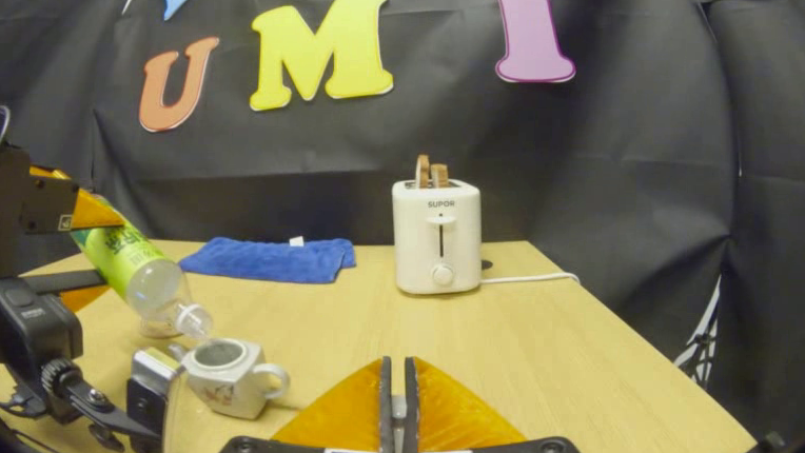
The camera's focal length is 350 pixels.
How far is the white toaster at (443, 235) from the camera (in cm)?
49.1
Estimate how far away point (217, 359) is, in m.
0.24
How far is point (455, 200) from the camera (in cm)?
46.1
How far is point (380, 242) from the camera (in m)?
0.77
